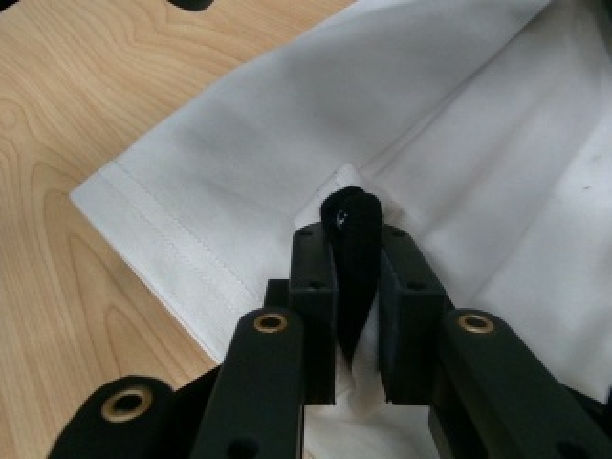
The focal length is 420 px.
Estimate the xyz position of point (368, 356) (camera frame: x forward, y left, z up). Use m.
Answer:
(0.090, -0.013, -0.027)

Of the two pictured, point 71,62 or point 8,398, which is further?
point 71,62

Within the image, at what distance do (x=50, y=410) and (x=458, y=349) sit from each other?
14.3cm

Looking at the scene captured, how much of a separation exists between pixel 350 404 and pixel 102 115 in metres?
0.218

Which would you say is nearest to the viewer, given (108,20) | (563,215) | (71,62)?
(563,215)

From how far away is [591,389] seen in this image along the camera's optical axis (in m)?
0.085

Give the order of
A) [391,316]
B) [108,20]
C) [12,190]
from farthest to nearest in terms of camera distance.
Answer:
[108,20] → [12,190] → [391,316]

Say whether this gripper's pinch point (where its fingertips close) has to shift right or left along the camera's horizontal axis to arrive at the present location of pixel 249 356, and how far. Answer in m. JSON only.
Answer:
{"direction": "left", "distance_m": 0.018}

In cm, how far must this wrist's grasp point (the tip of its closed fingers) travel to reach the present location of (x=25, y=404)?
12.6

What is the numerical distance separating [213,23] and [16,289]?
0.188m

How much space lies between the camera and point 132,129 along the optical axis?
0.220 meters

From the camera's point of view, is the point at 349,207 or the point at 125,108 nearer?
the point at 349,207

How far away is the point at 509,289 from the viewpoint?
0.357ft

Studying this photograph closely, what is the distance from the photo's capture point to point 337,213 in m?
0.096

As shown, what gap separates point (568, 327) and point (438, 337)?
0.156ft

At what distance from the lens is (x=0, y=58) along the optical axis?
0.321 meters

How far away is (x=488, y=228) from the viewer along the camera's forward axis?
0.128 metres

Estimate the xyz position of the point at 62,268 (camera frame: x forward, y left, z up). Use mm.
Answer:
(178, 105, -17)

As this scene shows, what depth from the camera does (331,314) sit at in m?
0.075

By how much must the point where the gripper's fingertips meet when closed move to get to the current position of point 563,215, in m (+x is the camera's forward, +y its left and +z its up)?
(0.008, -0.065, 0.011)

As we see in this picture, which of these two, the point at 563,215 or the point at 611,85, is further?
the point at 611,85

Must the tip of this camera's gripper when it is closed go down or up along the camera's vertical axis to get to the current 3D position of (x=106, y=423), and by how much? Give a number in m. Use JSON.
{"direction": "down", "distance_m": 0.018}

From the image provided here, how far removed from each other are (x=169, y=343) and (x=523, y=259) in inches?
4.55

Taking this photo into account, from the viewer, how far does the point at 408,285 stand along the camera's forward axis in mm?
77

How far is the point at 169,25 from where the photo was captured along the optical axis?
275mm

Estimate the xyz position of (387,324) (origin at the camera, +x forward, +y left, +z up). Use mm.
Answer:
(83, -16, -19)
